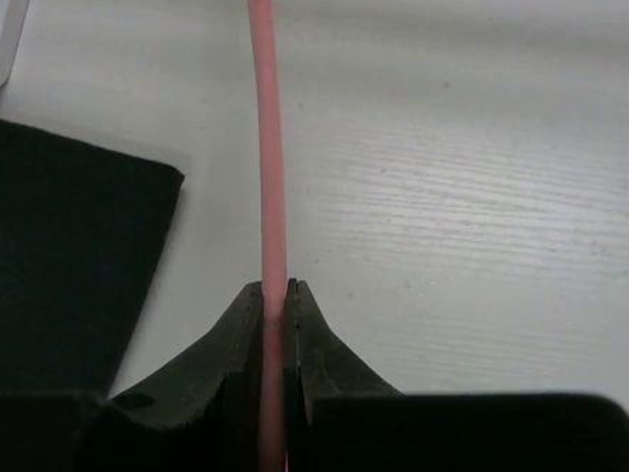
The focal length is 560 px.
depth of the spot at pixel x=241, y=262 (inches):
12.3
depth at the spot at pixel x=595, y=262 (inches):
11.8
the spot at pixel x=525, y=3 depth from viewpoint (inches):
13.1
nearer of the spot at pixel x=515, y=33 and the spot at pixel x=4, y=355:
spot at pixel x=4, y=355
camera-to-spot at pixel x=405, y=185 distance (inches):
12.4
